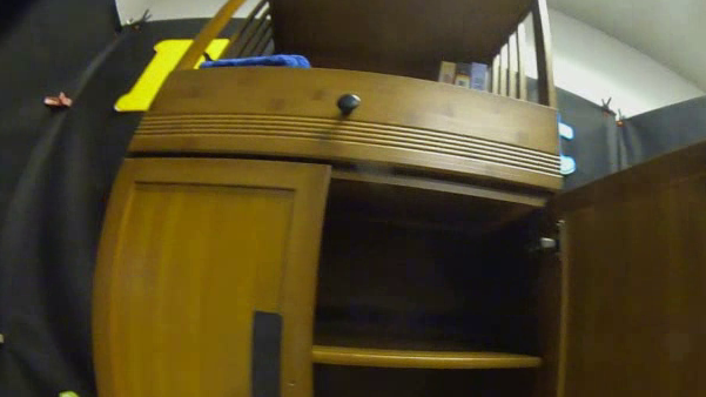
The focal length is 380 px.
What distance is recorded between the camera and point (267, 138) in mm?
439

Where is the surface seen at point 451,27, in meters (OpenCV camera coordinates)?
(0.191, -0.471, 0.796)

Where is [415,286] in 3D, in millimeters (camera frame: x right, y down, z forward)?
(116, 188, 688)

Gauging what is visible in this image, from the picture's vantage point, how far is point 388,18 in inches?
31.79

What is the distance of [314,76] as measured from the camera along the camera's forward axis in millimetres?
476

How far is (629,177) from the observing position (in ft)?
1.002

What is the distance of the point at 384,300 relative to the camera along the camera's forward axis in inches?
26.99

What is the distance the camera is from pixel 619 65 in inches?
55.38

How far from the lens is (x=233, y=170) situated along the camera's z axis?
1.392 ft

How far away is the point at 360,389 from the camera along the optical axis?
638 mm

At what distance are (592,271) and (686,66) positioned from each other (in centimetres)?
212.6

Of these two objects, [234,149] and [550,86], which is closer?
[234,149]

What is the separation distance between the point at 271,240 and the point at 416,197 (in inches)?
7.48

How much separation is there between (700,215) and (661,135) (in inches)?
45.30

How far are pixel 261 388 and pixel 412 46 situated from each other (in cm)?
88.9

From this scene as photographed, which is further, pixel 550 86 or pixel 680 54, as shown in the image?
pixel 680 54

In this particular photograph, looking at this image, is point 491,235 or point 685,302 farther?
point 491,235
